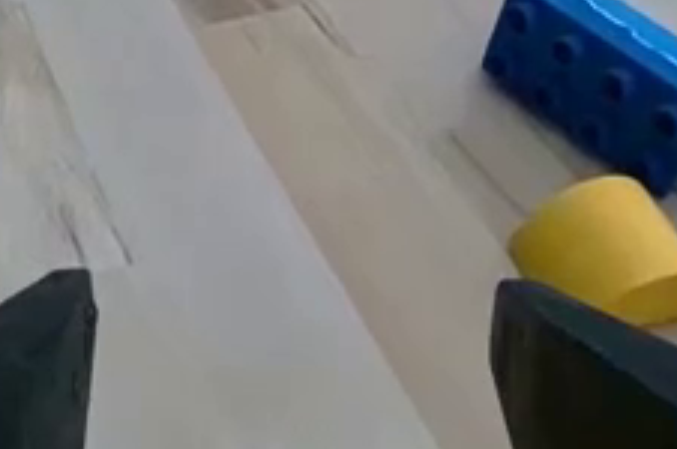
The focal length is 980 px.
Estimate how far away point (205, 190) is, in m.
0.244
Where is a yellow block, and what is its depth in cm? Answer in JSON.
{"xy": [597, 246], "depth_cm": 22.0}
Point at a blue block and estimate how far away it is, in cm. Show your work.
Pixel: (618, 82)
Endpoints: (569, 137), (646, 16)
Apparent span = √((646 − 569)² + (137 − 16)²) = 143 px
True span ≈ 3.7 cm
Depth = focal length × true span / apparent span = 980 × 3.7 / 143 = 25.4 cm
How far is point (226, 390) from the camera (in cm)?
20.5
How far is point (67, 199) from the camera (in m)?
0.239
